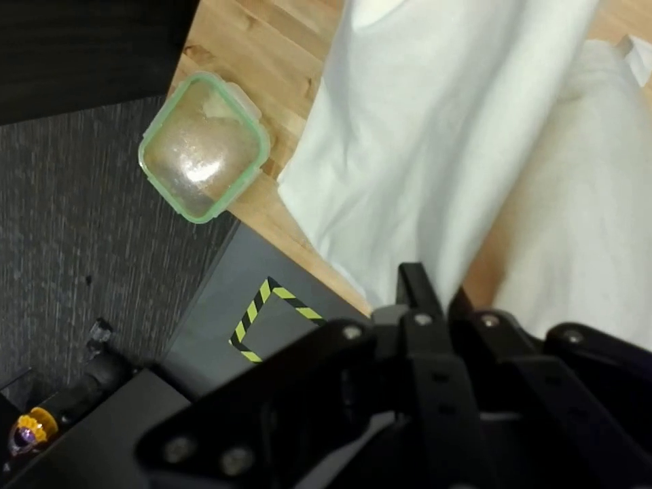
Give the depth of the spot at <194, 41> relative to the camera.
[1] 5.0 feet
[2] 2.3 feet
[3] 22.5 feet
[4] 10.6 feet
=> 2
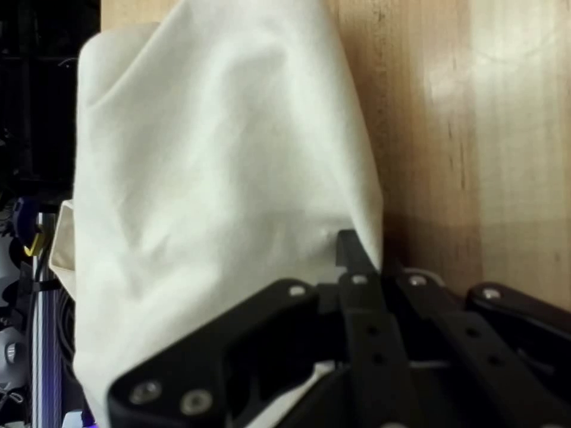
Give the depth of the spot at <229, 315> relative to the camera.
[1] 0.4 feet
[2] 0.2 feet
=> 1
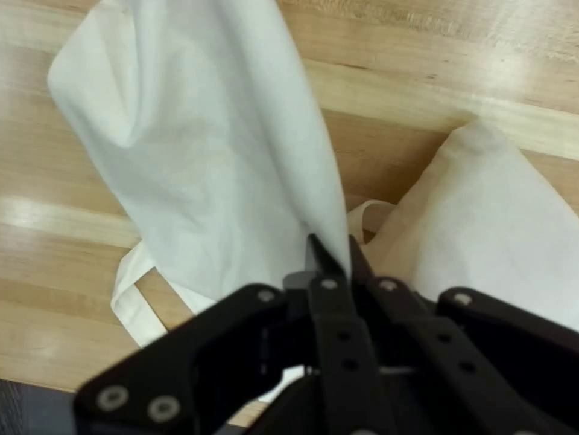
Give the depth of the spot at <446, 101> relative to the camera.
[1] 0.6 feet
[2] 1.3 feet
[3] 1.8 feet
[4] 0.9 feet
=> 4
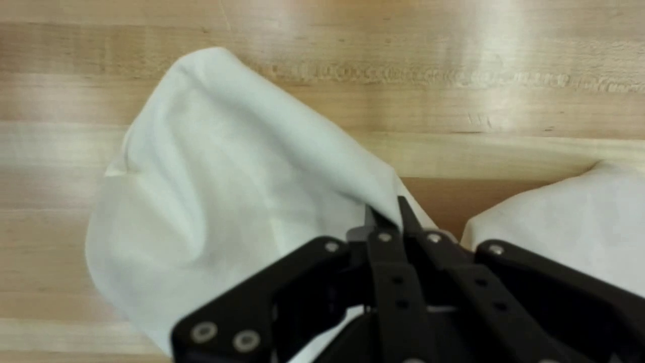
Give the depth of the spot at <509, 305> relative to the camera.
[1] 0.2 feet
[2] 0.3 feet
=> 2
